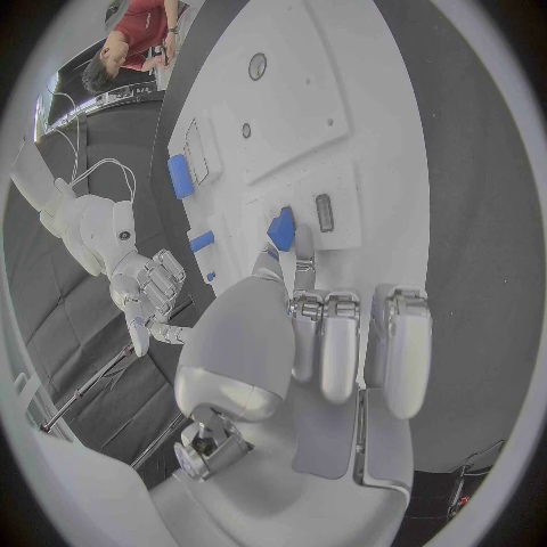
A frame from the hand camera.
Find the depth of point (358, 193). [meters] 0.100 meters
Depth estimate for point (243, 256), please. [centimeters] 21.9 centimeters
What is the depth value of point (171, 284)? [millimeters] 199 millimeters
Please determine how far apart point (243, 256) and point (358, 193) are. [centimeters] 16.4 centimeters
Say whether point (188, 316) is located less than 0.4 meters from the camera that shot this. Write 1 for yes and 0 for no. 0
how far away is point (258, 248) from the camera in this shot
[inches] 7.2 inches
